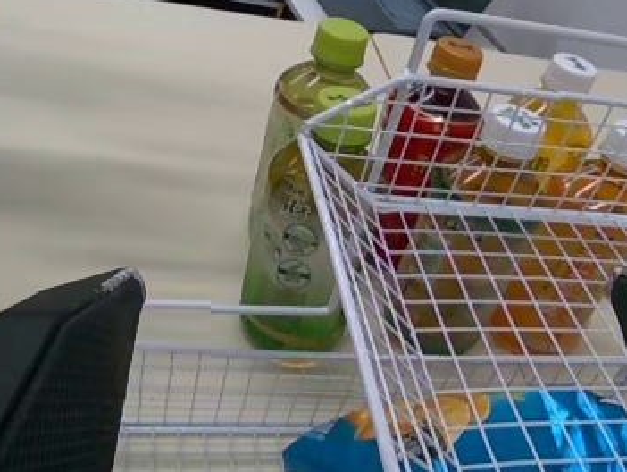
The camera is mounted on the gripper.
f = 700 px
1. What's the depth to the surface at (552, 410) in cm? Format: JSON
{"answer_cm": 25.1}
2. How far back from the lens is the surface at (120, 242) in cm? Format: JSON
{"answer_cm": 42.7}
3. Give the depth of the surface at (356, 244) relative to the camera. In cm, please. Format: JSON
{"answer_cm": 21.3}
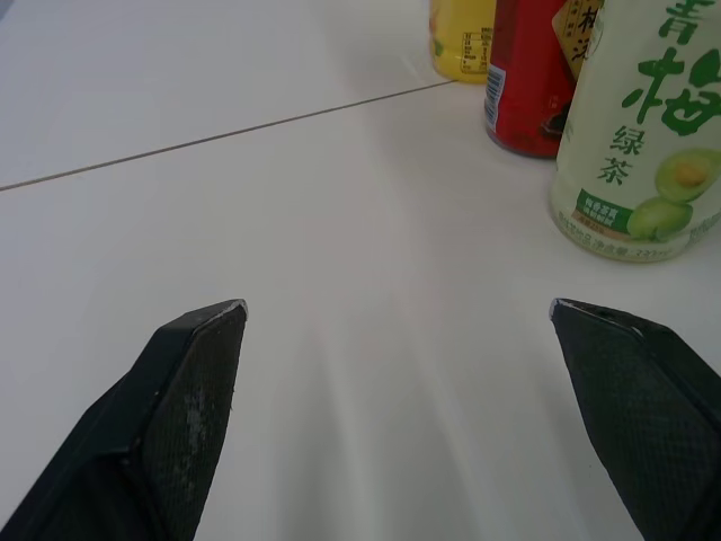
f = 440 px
4. What's the depth to the surface at (677, 89) in cm? Format: JSON
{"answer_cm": 12.6}
5. How far back from the lens is the surface at (513, 253) in cm? Format: JSON
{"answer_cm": 17.9}
6. Give the depth of the surface at (382, 506) relative to the camera. In cm, please. Format: JSON
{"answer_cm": 12.6}
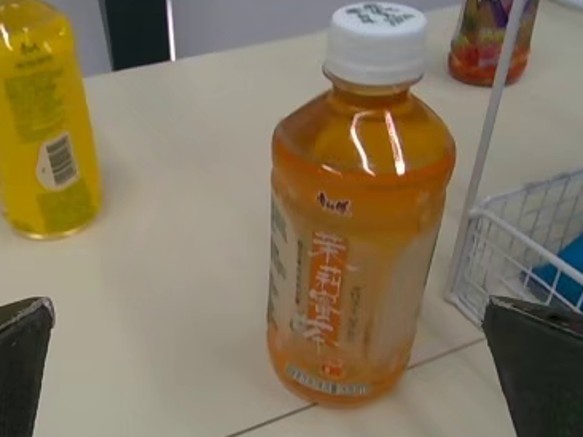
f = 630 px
7. What's the depth to the surface at (410, 161) in cm? Format: JSON
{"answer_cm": 20.6}
8. How far back from the lens is the surface at (182, 410) in cm? Format: JSON
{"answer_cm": 26.5}
9. Give the depth of the surface at (287, 431) relative to the camera. In cm, please. Format: JSON
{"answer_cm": 25.9}
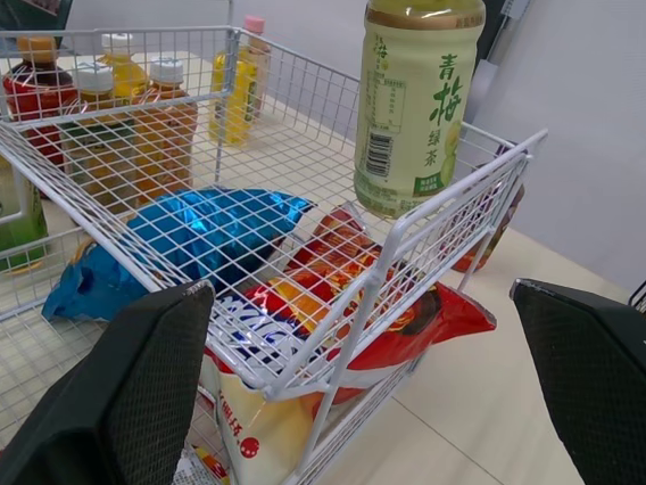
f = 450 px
10. What's the depth to the surface at (256, 321) in cm? Format: JSON
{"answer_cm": 25.9}
11. How far back from the lens is the surface at (433, 178) in cm? Format: JSON
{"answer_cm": 24.1}
12. Give the depth of the surface at (333, 288) relative to the camera. In cm, please. Format: JSON
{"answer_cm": 28.4}
